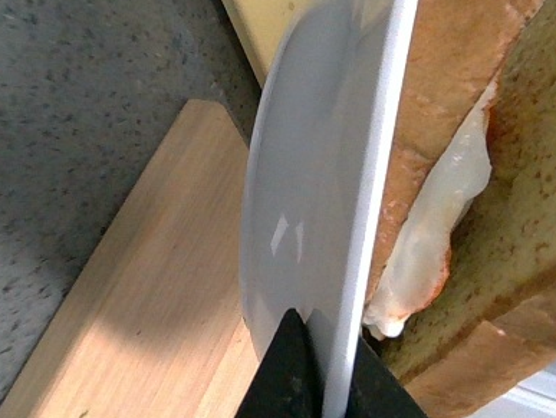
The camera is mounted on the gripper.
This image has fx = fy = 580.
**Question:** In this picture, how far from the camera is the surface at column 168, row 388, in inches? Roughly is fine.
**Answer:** 9 inches

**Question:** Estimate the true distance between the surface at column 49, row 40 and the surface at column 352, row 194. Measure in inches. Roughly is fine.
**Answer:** 5 inches

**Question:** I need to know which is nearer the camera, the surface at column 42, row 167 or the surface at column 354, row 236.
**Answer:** the surface at column 354, row 236

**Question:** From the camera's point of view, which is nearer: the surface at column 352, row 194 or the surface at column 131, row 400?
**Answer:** the surface at column 352, row 194

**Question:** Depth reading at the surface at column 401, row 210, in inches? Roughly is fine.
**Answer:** 4 inches

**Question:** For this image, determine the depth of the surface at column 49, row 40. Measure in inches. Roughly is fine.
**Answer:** 6 inches

